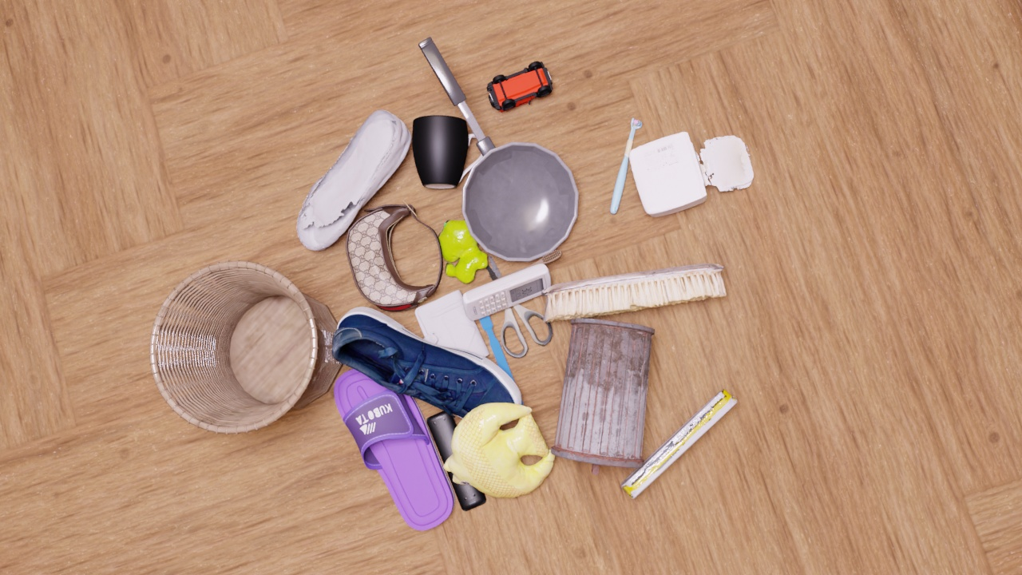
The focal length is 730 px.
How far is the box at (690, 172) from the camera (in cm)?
109.8
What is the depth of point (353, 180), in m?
1.092
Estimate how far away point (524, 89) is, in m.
1.119
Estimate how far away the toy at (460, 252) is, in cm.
113.0
